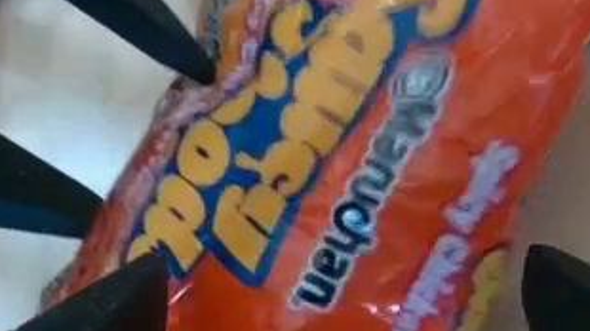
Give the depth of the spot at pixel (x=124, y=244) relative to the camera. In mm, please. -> 147
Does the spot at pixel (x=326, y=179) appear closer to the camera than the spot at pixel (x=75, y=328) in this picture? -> no
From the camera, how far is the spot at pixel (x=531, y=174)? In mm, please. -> 107
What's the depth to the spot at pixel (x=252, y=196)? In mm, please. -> 125
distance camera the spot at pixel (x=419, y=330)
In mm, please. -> 107
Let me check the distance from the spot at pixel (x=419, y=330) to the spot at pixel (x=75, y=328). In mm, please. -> 59
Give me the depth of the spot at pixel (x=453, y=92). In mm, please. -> 108
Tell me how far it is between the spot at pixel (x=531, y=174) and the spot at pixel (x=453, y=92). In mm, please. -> 19
